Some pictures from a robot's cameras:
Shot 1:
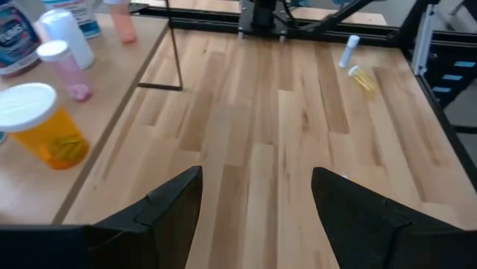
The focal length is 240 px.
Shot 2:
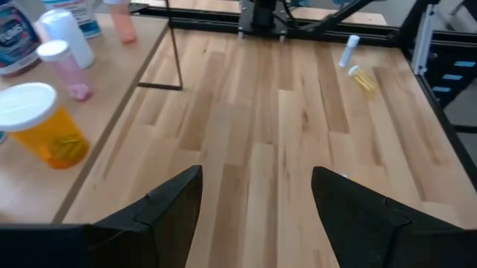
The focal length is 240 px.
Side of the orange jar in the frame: left.
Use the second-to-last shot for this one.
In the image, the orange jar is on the left.
